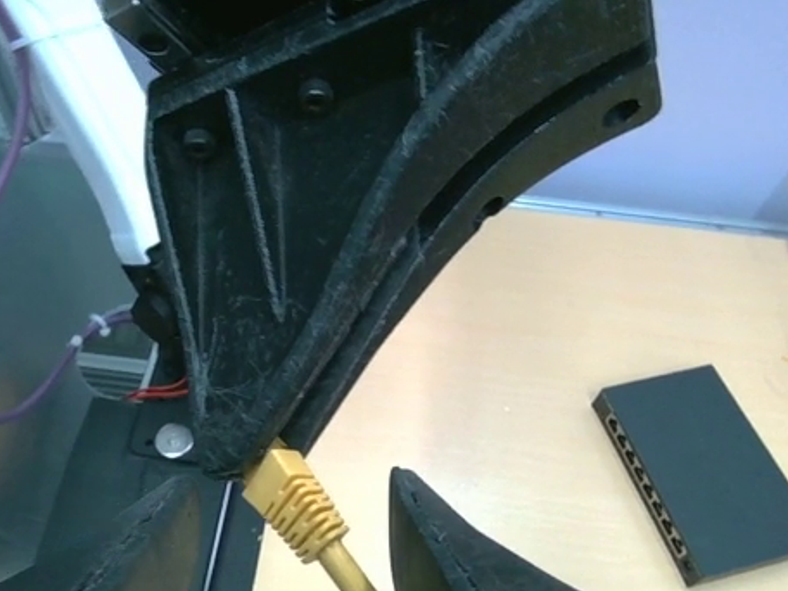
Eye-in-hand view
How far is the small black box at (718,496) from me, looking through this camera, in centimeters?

49.3 cm

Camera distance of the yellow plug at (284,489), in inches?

5.7 in

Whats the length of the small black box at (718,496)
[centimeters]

15.6 cm

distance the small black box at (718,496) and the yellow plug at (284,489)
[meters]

0.462 m

